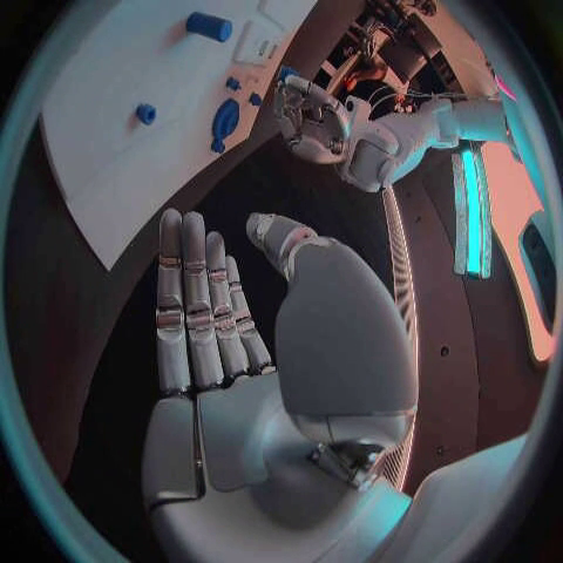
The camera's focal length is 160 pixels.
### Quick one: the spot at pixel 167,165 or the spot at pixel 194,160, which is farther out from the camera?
The spot at pixel 194,160.

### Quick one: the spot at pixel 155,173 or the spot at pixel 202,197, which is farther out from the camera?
The spot at pixel 202,197.

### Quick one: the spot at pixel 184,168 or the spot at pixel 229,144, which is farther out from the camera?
The spot at pixel 229,144.

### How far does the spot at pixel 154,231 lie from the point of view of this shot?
21.5 cm.

